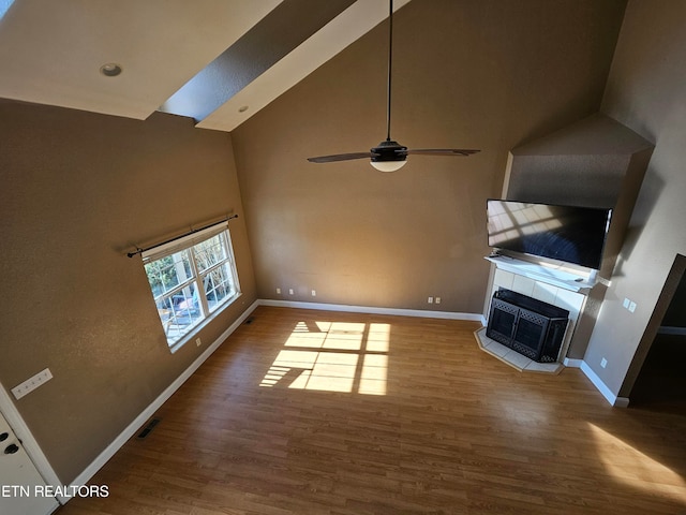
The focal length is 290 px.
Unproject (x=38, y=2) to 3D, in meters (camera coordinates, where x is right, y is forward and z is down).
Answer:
(-1.68, 1.59, -1.40)

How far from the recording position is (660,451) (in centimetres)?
287

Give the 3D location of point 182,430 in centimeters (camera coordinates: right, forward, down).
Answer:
(-181, 327, 196)

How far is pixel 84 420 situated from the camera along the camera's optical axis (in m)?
2.77

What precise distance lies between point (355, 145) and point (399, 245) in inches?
69.0

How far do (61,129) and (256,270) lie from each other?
3570 millimetres

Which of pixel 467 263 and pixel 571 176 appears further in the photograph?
pixel 467 263

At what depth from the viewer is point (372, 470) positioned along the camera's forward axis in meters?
2.78

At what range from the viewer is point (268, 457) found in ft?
9.63

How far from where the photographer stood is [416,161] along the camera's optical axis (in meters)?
4.36

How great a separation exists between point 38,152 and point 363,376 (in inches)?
159

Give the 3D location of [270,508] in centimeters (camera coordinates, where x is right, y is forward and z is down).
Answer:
(-63, 252, 218)

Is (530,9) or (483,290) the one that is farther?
(483,290)

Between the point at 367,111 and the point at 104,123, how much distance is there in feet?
10.3

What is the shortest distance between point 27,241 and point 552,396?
18.2ft

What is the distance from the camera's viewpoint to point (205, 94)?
3.62 m

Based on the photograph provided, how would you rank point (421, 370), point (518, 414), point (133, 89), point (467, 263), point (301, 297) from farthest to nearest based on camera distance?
point (301, 297), point (467, 263), point (421, 370), point (518, 414), point (133, 89)

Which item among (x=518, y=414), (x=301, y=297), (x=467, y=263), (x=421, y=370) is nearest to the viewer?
(x=518, y=414)

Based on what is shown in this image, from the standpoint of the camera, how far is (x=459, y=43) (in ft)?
12.2

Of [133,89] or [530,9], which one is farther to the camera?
[530,9]

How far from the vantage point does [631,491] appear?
2539mm

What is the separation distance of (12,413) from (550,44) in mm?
6513

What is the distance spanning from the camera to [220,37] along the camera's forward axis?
2.43m
